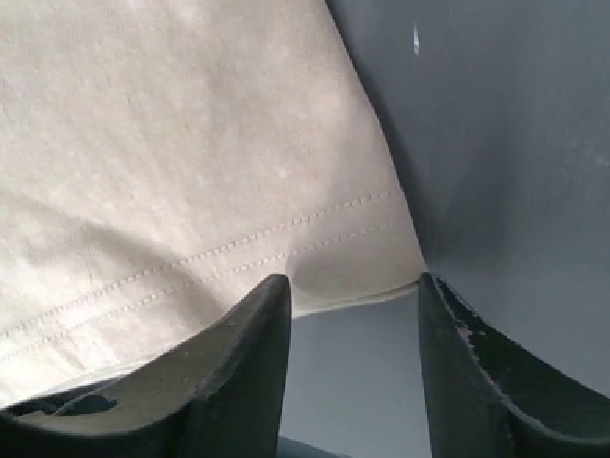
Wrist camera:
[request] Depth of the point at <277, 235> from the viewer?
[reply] It's roughly 164 mm from the lens.
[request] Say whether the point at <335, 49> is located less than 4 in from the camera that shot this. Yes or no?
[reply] no
